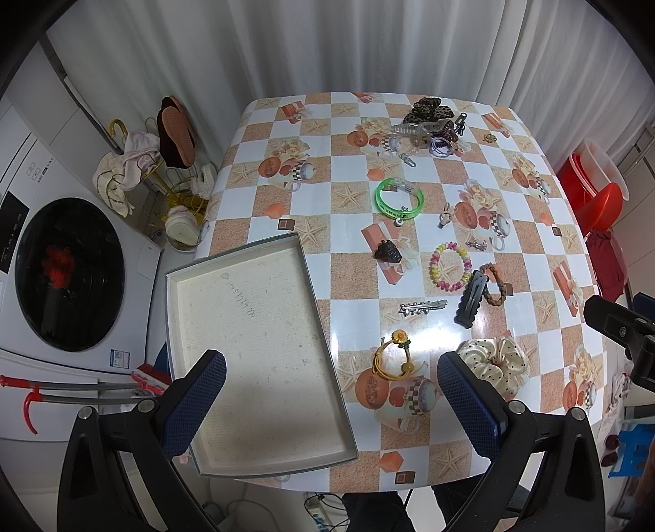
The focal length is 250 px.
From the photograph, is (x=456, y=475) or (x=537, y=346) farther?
(x=537, y=346)

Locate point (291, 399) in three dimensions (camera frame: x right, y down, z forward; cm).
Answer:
(-4.8, 14.8, 28.5)

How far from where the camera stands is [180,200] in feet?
3.21

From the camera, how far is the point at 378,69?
0.57 m

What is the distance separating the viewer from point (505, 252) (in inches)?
13.21

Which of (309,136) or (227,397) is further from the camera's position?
(309,136)

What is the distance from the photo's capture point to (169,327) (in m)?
0.29

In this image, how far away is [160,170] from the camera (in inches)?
34.83

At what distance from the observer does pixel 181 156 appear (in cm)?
65.4

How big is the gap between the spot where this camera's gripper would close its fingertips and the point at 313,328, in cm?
18.8

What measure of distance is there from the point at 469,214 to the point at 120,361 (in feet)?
3.81

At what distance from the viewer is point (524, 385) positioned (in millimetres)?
264

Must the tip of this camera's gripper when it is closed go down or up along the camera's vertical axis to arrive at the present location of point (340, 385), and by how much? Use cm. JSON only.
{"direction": "down", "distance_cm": 9.7}

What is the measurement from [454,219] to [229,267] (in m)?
0.35

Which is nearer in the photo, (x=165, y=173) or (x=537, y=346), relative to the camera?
(x=537, y=346)

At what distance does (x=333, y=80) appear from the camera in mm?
644

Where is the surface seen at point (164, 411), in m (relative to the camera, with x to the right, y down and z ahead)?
(-0.056, 0.044, 0.063)

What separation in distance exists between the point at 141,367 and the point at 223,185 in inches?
32.56

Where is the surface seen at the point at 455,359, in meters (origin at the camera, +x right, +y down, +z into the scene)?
(0.055, 0.035, 0.097)

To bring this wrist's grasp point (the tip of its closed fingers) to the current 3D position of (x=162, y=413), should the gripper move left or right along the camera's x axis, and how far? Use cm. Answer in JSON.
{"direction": "left", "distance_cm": 5.6}

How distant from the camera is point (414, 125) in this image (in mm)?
403

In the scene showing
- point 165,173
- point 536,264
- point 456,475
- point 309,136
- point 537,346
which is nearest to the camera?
point 456,475

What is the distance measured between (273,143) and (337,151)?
13.2cm

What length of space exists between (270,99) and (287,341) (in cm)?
58.6

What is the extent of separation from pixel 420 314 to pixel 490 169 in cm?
34.4

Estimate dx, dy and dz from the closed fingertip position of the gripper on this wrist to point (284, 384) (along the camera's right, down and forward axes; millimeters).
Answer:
(-57, 95, 161)

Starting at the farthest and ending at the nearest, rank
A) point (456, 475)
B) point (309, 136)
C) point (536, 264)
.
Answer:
point (309, 136), point (536, 264), point (456, 475)
